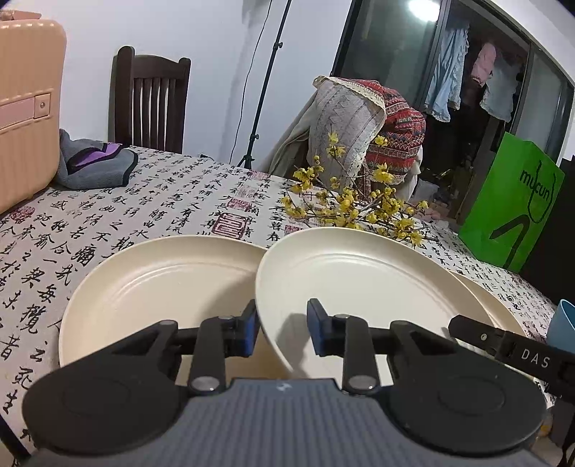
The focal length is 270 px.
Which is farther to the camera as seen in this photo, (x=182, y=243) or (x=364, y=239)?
(x=364, y=239)

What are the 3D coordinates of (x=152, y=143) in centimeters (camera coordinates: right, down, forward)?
(-43.9, -31.2, 75.9)

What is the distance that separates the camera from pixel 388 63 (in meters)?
1.511

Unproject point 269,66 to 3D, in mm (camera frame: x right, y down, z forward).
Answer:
(-100, -977, 1297)

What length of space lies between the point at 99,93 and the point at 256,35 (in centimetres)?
123.8

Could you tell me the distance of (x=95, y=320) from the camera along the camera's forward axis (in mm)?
136

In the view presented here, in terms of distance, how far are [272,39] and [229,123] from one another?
24.02 inches

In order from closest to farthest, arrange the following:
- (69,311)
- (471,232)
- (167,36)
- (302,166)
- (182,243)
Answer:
(69,311), (182,243), (471,232), (167,36), (302,166)

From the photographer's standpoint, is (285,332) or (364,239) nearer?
(285,332)

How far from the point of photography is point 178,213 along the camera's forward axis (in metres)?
0.307

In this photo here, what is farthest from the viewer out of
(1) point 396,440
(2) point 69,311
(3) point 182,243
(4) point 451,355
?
(3) point 182,243

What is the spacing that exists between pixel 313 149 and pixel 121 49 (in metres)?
0.718

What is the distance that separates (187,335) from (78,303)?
10.5 cm

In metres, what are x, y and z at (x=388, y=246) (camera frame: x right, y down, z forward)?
(0.096, 0.007, 0.242)

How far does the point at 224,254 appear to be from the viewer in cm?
23.2

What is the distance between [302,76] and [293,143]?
78.2cm

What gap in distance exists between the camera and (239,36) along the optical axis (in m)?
1.260

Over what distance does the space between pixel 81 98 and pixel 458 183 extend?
4.152m

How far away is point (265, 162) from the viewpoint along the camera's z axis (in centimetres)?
115.4

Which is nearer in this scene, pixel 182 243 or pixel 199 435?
pixel 199 435

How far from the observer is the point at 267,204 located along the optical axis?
391 millimetres

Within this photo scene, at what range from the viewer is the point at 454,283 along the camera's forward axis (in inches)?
8.23

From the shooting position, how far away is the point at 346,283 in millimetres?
213
